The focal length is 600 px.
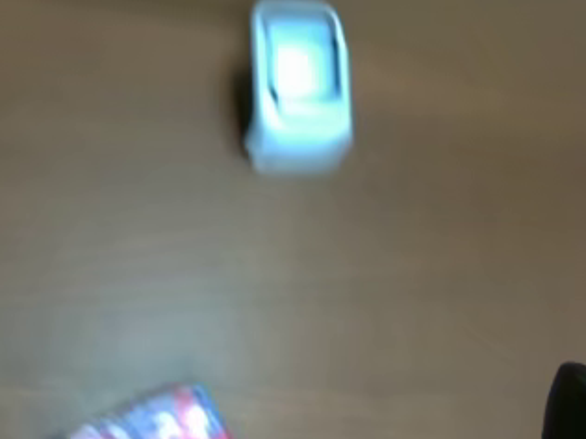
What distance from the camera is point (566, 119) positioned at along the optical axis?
774mm

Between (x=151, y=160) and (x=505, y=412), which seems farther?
(x=505, y=412)

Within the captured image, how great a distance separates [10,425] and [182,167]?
259 mm

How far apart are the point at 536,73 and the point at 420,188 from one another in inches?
9.04

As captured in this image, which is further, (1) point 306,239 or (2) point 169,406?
(1) point 306,239

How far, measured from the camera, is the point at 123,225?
51.3 centimetres

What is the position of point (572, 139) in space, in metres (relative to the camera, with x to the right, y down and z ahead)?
(0.334, -0.098, 0.764)

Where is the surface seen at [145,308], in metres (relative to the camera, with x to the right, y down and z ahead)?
(-0.123, 0.074, 0.495)

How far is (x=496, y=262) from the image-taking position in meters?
0.649

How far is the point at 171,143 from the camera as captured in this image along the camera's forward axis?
56.0 centimetres

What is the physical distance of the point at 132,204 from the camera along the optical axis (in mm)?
523

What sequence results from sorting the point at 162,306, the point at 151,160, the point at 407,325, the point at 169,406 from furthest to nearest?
the point at 407,325, the point at 151,160, the point at 162,306, the point at 169,406

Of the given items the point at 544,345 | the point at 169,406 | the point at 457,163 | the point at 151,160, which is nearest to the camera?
the point at 169,406

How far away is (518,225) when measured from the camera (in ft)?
2.230

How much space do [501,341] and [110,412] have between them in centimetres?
37.5

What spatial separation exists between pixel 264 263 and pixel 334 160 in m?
0.136

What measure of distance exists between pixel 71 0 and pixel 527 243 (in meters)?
0.539

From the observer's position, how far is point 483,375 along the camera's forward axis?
0.592m

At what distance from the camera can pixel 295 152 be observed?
1.859 feet

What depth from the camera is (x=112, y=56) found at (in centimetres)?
57.0

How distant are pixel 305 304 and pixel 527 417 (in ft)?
0.767

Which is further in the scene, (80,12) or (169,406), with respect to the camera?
(80,12)

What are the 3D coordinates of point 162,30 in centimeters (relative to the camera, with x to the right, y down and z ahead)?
(-13.5, -19.6, 60.3)
